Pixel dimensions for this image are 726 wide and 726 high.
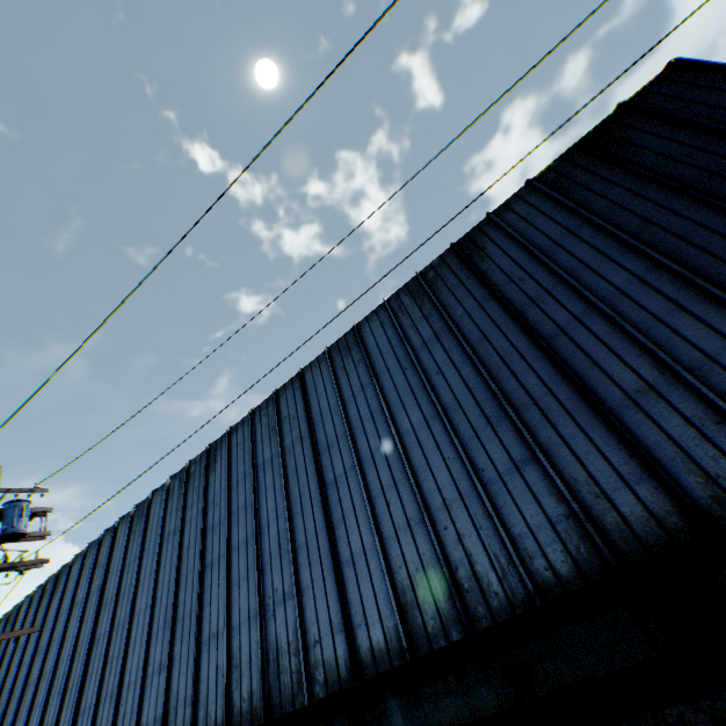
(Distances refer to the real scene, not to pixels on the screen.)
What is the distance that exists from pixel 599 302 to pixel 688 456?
3568 millimetres

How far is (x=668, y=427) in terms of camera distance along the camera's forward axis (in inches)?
260

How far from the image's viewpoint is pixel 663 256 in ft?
26.3

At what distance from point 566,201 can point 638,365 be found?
524 centimetres

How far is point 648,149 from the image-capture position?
9436 millimetres

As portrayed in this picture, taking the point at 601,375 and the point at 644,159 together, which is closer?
the point at 601,375

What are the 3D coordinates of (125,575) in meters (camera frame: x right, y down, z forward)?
(-10.15, 9.12, 15.72)

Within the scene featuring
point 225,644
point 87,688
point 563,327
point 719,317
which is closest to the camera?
point 719,317

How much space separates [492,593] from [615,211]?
920cm

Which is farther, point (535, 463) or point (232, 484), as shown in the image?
point (232, 484)

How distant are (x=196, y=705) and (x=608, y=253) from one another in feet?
52.8

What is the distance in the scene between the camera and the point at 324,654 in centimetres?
864

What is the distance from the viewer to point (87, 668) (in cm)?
1432

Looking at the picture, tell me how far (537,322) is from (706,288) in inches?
121

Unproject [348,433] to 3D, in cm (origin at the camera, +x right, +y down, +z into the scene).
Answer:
(-45, 214, 1124)

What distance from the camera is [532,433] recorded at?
8.01 m

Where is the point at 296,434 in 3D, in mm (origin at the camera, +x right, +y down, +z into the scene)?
(-2342, 2511, 12942)

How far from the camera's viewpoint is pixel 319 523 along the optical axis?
10.5 meters

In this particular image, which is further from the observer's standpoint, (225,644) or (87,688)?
(87,688)

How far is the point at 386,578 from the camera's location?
331 inches

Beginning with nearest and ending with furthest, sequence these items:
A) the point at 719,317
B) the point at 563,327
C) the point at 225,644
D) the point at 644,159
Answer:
the point at 719,317 < the point at 563,327 < the point at 644,159 < the point at 225,644

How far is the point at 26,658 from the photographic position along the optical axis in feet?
59.1

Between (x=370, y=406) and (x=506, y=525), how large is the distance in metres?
5.07
